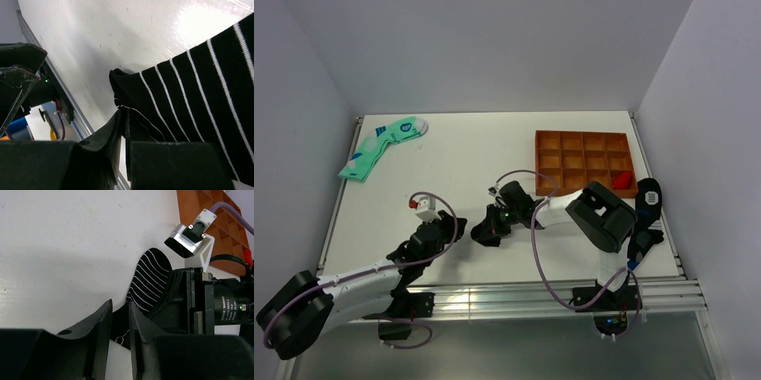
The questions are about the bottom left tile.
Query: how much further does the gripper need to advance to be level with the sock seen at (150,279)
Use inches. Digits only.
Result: 3.9
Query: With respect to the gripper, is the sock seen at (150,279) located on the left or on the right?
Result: right
